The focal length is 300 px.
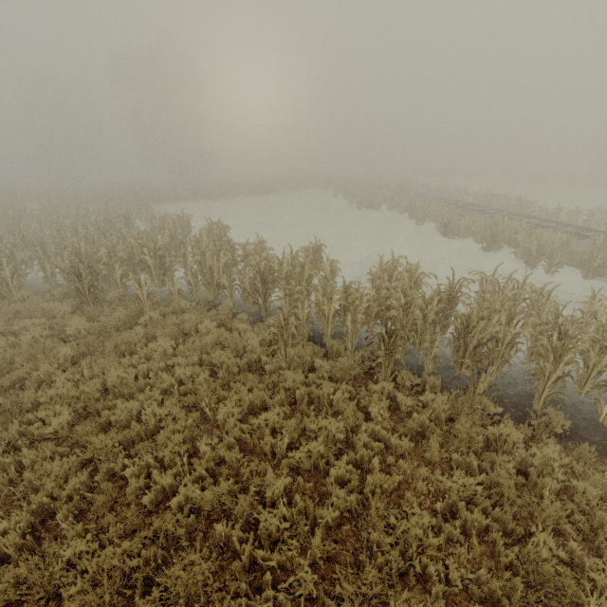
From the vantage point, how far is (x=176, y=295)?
10336mm

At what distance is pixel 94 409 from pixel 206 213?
25.2 metres

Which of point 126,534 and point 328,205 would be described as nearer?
point 126,534

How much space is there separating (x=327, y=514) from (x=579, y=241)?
59.1 feet

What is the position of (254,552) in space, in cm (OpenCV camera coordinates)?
(-61, 309, 376)

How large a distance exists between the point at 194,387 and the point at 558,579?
6438mm

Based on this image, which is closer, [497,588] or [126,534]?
[497,588]

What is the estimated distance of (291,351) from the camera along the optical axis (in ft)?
23.6

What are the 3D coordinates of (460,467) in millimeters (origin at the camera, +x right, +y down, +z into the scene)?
(2622, 2733, 5070)

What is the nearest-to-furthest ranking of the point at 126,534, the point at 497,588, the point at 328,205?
the point at 497,588
the point at 126,534
the point at 328,205

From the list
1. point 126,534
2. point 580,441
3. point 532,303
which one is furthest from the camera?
point 532,303

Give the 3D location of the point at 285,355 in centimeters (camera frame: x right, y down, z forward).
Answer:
(-42, 125, 731)

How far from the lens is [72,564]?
3969mm

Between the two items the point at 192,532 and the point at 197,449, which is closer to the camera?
the point at 192,532

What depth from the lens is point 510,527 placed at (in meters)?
4.13

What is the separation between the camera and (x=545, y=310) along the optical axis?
326 inches

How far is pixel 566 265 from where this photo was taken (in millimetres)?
13891

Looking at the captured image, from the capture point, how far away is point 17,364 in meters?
7.40

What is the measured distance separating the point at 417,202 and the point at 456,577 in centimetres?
2382

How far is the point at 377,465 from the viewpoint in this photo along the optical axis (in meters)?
4.83

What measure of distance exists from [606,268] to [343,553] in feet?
50.8
